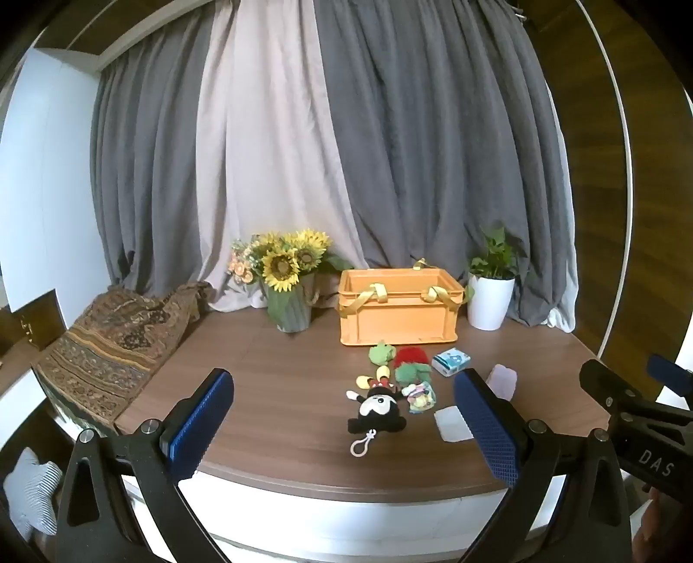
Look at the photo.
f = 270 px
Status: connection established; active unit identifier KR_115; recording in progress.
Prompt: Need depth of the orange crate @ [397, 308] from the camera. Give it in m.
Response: 0.597

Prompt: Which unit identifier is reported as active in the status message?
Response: The active unit identifier is KR_115.

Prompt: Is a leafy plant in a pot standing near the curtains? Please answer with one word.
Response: Yes

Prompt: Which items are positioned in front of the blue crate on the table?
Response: The crate is orange rather than blue, and soft toys, small packets and folded cloths lie in front of it.

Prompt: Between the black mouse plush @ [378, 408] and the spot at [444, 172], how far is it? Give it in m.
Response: 0.607

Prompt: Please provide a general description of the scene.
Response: A brown surface holds an orange crate, a vase of sunflowers, a potted plant and a group of small items that includes soft toys, packets and cloths. A patterned cloth is draped at the left, and grey and pale curtains hang behind the surface. Dark gripper jaws with blue inner pads are visible in the foreground.

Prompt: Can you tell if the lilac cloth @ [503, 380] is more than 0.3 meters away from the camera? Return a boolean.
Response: True

